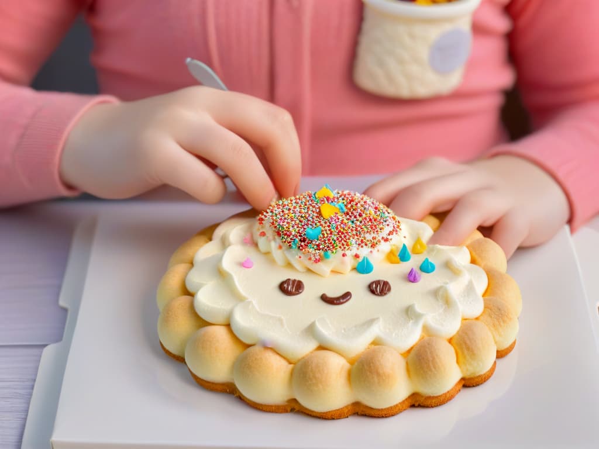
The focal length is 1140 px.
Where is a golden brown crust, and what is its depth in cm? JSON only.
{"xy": [364, 366], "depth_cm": 54.9}
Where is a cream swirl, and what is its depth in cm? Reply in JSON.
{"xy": [334, 277], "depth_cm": 59.5}
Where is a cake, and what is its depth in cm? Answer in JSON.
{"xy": [336, 307], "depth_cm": 57.4}
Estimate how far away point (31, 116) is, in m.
0.71
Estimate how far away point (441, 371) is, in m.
0.55
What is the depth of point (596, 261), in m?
0.67
